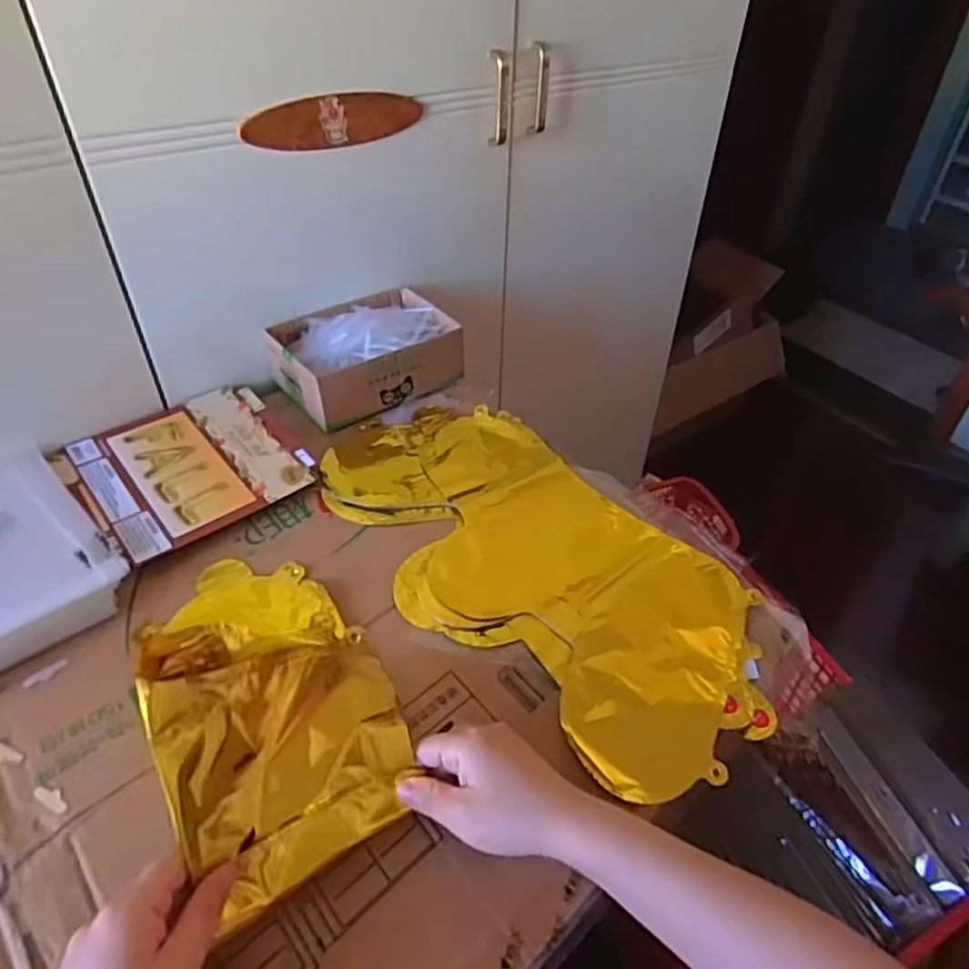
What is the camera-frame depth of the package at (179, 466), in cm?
64.2
